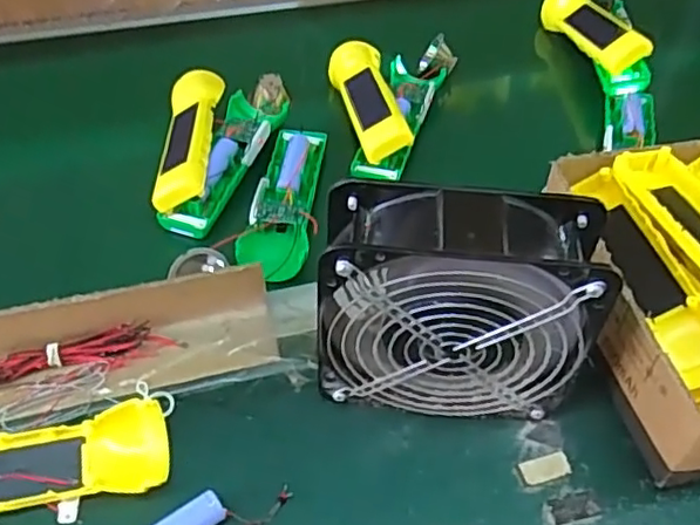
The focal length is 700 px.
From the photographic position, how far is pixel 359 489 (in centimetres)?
41.4

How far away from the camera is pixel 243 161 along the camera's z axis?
1.937 feet

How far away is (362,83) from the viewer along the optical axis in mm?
651

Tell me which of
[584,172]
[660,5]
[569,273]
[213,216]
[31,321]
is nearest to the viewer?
[569,273]

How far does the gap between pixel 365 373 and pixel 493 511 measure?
4.31 inches

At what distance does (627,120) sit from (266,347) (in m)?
0.388

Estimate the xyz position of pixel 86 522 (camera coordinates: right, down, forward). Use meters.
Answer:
(-0.150, 0.148, 0.399)

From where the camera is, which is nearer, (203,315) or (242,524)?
(242,524)

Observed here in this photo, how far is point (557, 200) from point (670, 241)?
118mm

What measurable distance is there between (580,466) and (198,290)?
26.8cm

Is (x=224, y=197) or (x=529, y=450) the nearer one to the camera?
(x=529, y=450)

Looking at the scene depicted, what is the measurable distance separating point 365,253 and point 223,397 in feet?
0.548

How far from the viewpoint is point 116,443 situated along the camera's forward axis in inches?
16.21

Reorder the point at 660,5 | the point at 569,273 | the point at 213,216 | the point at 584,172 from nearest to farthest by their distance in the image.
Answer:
the point at 569,273, the point at 584,172, the point at 213,216, the point at 660,5

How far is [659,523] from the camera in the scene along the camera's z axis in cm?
40.6

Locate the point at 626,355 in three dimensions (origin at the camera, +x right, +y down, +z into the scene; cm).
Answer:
(16.5, 5.6, 41.8)

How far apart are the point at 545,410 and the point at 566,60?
0.489 meters

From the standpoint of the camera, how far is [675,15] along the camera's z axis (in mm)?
1015

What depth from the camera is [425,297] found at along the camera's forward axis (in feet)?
1.197

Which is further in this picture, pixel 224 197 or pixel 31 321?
pixel 224 197

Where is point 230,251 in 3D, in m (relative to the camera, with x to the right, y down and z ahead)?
(-0.087, -0.008, 0.512)

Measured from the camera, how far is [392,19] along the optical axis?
929mm

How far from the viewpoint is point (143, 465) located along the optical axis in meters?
0.407
